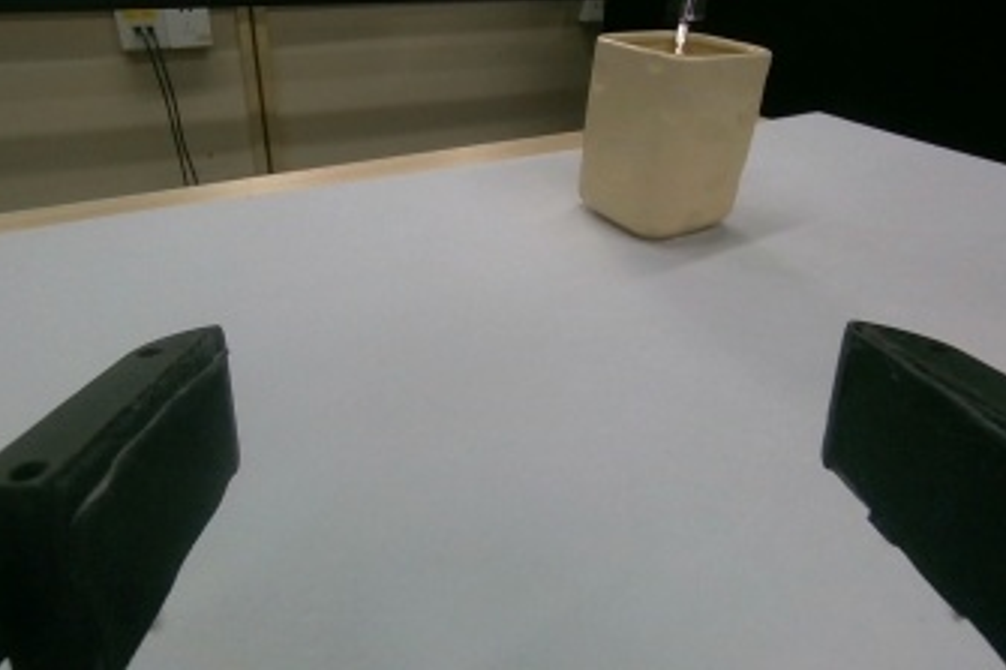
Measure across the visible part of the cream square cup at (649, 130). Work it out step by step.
Actual size ≈ 9.6 cm
Opposite edges: (588, 118), (747, 150)
Size in the image = √((747 − 588)² + (150 − 118)²) = 162 px
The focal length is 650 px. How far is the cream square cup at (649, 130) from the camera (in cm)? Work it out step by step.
Distance from the camera = focal length × actual size / size in the image = 650 × 9.6 / 162 = 38.5 cm
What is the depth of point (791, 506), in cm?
22.3
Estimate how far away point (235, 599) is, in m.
0.186
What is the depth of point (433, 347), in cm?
29.9
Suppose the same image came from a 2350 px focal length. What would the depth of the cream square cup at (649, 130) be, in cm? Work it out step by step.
Distance from the camera = focal length × actual size / size in the image = 2350 × 9.6 / 162 = 139.3 cm
